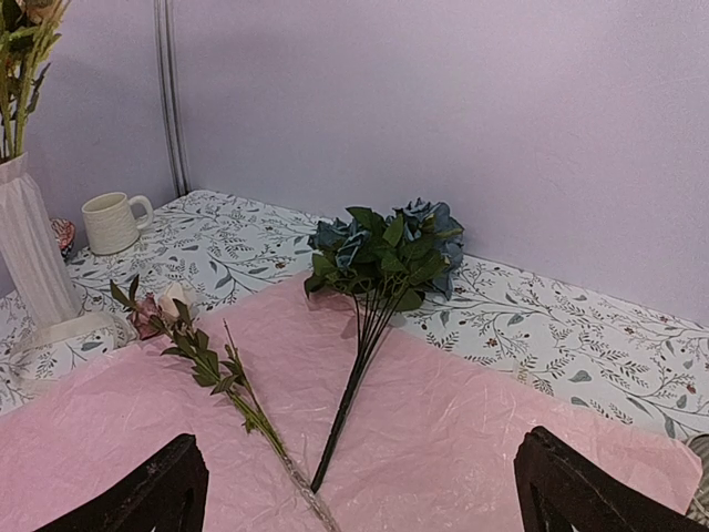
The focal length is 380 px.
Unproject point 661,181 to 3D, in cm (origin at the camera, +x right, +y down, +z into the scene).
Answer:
(41.3, -11.2, 38.5)

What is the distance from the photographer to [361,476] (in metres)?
0.28

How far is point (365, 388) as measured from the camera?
14.29 inches

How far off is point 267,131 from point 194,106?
21.7 centimetres

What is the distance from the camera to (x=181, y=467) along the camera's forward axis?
3.20 inches

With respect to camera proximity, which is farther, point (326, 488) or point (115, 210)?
point (115, 210)

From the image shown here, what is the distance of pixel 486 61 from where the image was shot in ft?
1.43

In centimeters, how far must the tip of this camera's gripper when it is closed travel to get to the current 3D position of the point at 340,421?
24.2

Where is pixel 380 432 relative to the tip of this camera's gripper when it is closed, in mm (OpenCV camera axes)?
(21, 100, 224)

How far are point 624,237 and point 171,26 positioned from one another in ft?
3.09

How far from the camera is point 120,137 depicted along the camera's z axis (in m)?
0.66

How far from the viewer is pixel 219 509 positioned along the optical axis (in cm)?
24.4

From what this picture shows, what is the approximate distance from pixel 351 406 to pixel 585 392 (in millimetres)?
258

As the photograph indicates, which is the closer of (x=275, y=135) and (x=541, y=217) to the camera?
(x=541, y=217)

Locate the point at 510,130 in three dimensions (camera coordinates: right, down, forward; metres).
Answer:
(0.212, -0.184, 0.468)

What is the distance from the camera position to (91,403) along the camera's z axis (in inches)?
12.18

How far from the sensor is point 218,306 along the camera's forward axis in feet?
1.55

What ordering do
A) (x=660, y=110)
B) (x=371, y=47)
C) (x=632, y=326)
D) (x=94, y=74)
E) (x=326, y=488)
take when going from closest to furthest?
1. (x=326, y=488)
2. (x=660, y=110)
3. (x=632, y=326)
4. (x=371, y=47)
5. (x=94, y=74)

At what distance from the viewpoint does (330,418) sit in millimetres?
331

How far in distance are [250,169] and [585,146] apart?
0.61 meters

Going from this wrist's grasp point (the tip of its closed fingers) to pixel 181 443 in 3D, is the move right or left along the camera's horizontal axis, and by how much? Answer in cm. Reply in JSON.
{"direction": "left", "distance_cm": 4.8}

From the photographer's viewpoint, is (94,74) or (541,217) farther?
(94,74)

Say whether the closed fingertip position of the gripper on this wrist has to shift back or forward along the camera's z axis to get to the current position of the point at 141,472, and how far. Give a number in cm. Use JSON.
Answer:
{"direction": "back", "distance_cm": 2.6}

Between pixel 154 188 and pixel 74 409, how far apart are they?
0.61 metres

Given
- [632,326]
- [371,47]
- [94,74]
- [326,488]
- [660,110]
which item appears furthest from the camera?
[94,74]

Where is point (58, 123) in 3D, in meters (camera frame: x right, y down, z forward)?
(-0.564, -0.265, 0.523)

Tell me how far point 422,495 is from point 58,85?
835mm
